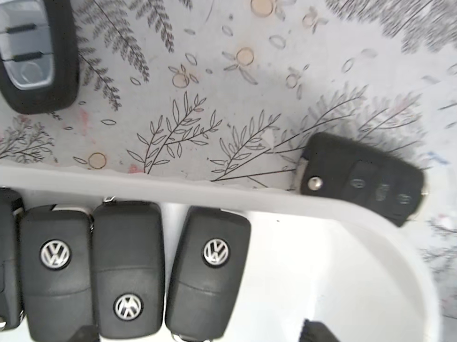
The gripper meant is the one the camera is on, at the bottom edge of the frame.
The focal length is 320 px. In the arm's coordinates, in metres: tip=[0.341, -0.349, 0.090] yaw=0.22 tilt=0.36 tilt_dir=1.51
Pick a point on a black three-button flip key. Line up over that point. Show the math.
Black three-button flip key: at (361, 178)
Going straight down, the gripper lands at: (183, 257)
Error right in the image ≈ 0.085 m
Error up in the image ≈ 0.033 m
Image right, in the arm's axes = (cos(yaw), sin(yaw)) = (cos(0.22), sin(0.22)) = (0.976, 0.218)
Image up, in the arm's axes = (-sin(yaw), cos(yaw)) = (-0.218, 0.976)
Move = error right × image right + error up × image up = 0.085 × (0.976, 0.218) + 0.033 × (-0.218, 0.976) = (0.076, 0.051) m
New position = tip + move = (0.341, -0.349) + (0.076, 0.051) = (0.417, -0.298) m
Distance to move = √(0.076² + 0.051²) = 0.092 m
Lined up before the move (within 0.02 m)? 0.092 ≥ 0.02, so no
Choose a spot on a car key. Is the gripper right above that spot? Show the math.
Car key: at (208, 273)
Going straight down, the gripper lands at: (183, 257)
Error right in the image ≈ 0.012 m
Error up in the image ≈ -0.008 m
Image right, in the arm's axes = (cos(yaw), sin(yaw)) = (cos(0.22), sin(0.22)) = (0.976, 0.218)
Image up, in the arm's axes = (-sin(yaw), cos(yaw)) = (-0.218, 0.976)
Move = error right × image right + error up × image up = 0.012 × (0.976, 0.218) + (-0.008) × (-0.218, 0.976) = (0.013, -0.005) m
New position = tip + move = (0.341, -0.349) + (0.013, -0.005) = (0.354, -0.354) m
Distance to move = √(0.013² + (-0.005)²) = 0.014 m
Lined up (within 0.02 m)? 0.014 < 0.02, so yes
